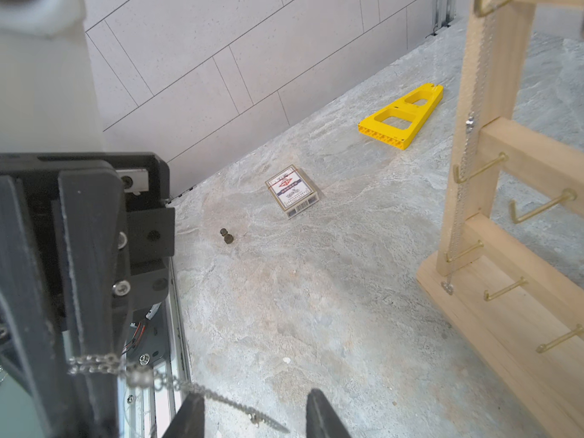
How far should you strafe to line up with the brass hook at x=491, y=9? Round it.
Around 10 centimeters to the right.
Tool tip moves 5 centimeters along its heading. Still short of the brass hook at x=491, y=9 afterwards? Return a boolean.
True
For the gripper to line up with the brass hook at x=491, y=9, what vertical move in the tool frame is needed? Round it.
Shift 11 centimeters up to line up.
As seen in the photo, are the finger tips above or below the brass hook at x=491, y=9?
In the photo, the finger tips are below the brass hook at x=491, y=9.
